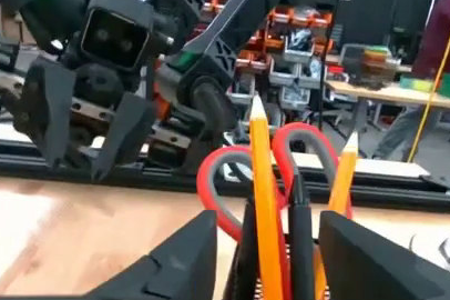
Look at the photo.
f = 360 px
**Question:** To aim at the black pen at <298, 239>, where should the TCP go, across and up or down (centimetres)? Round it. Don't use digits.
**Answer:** right: one centimetre / down: two centimetres

